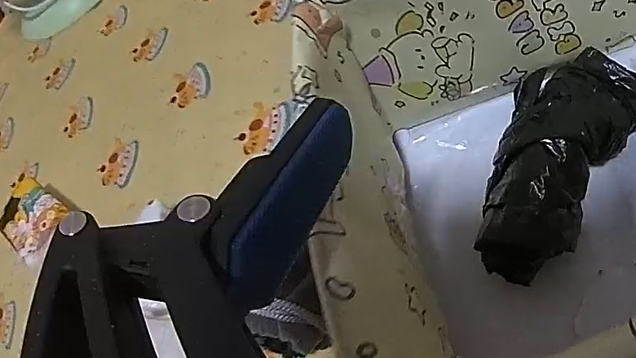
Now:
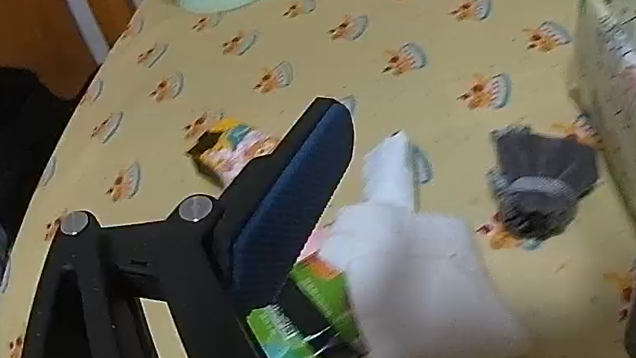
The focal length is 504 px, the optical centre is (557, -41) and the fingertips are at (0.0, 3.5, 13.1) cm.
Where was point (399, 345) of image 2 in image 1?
out of view
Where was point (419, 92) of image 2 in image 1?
[196, 132]
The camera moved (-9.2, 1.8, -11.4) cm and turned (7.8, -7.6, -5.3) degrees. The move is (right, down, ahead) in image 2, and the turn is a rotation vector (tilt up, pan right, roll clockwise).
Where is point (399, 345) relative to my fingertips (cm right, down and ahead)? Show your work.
Same point in image 1: out of view, so can't triangulate
Depth ≈ 14.9 cm
Right of the camera ≈ -6.3 cm
Down from the camera ≈ 15.3 cm
From the fingertips = (right, down, depth) - fingertips = (-6.3, 15.3, 14.9) - (0.0, 3.5, 13.1) = (-6.3, 11.8, 1.8) cm
If I closed now, would that point be between the fingertips? no
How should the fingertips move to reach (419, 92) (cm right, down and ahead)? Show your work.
Same point in image 1: (196, 132)
Lens distortion: too large to triangulate
Depth ≈ 35.7 cm
Right of the camera ≈ -10.3 cm
Down from the camera ≈ 9.9 cm
From the fingertips = (right, down, depth) - fingertips = (-10.3, 9.9, 35.7) - (0.0, 3.5, 13.1) = (-10.3, 6.4, 22.6) cm
If I closed now, would that point be between the fingertips? no
